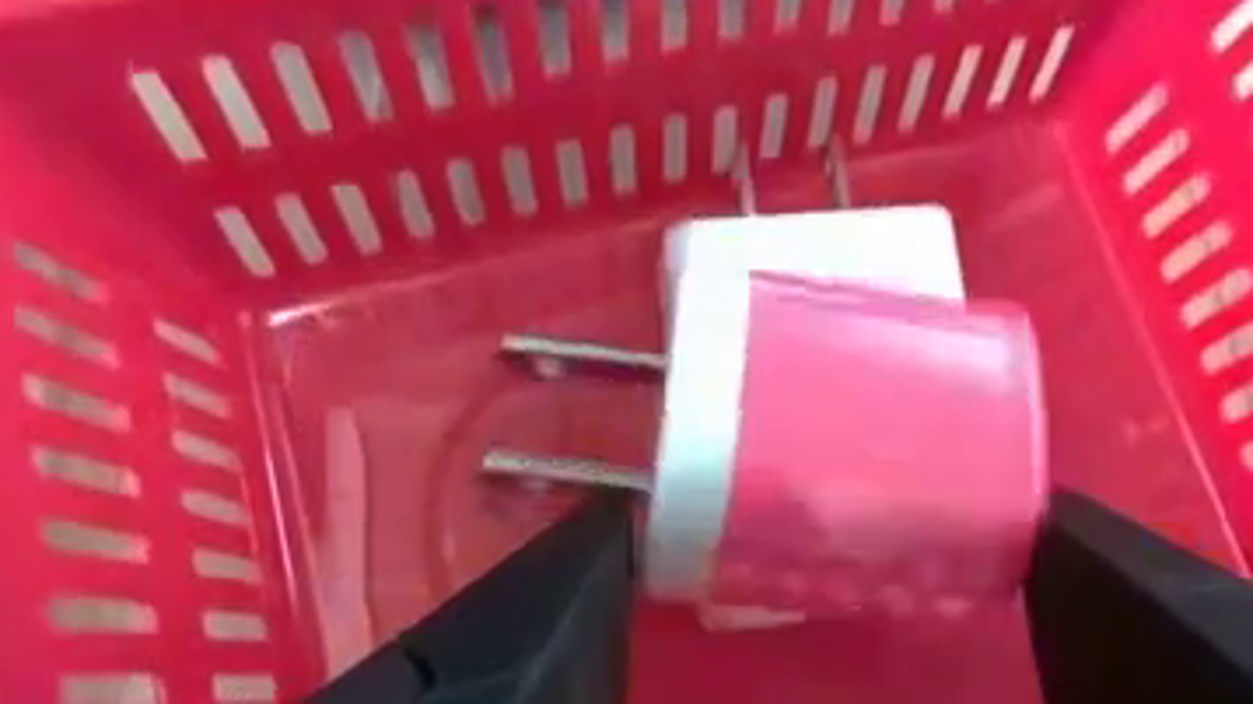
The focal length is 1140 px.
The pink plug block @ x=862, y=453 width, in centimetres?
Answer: about 4 centimetres
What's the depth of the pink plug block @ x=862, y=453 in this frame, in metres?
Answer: about 0.10 metres
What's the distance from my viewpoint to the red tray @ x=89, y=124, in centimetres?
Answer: about 12 centimetres
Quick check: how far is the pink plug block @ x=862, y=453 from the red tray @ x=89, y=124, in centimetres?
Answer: about 9 centimetres
